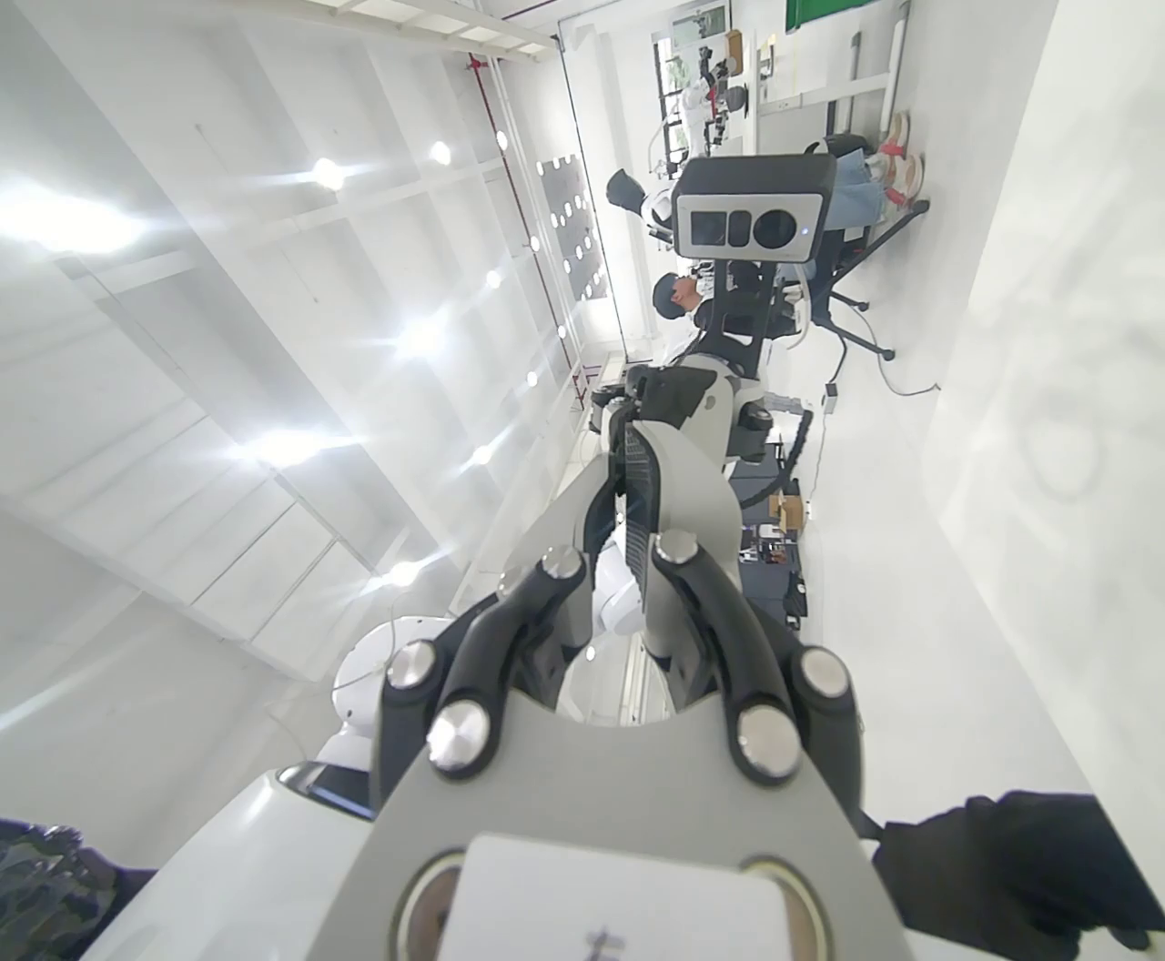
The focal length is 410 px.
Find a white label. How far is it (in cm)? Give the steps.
Position in the image: (528, 899)
Endpoints: (455, 897), (782, 897)
Size in the image = 782 − 455 = 327 px
Real size ≈ 3.7 cm
Distance from the camera = focal length × real size ÷ size in the image = 410 × 3.7 ÷ 327 = 4.6 cm
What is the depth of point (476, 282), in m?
4.62
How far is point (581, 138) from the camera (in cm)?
500.7
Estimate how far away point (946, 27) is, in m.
1.44
